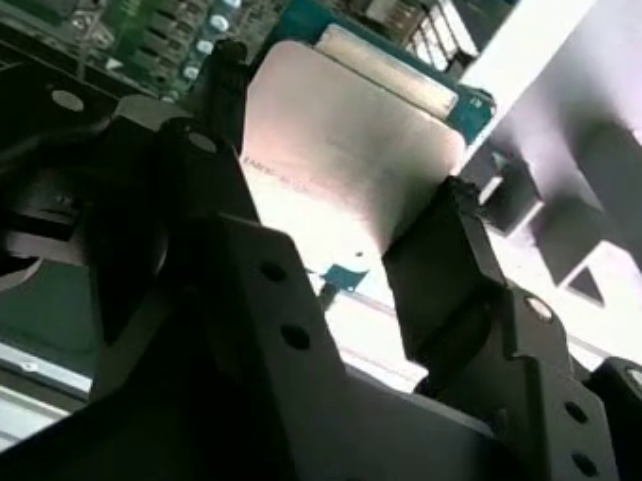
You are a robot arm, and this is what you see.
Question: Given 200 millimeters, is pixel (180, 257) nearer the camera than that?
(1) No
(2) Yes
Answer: 2

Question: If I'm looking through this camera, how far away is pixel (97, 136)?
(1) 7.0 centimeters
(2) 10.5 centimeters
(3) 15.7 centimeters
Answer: 2

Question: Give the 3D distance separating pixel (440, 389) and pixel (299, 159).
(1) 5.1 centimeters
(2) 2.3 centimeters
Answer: 1

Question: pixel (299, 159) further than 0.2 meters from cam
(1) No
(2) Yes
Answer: 1

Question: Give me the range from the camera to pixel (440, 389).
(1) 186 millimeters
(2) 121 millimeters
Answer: 2

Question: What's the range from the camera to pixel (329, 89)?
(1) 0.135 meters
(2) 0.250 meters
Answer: 1

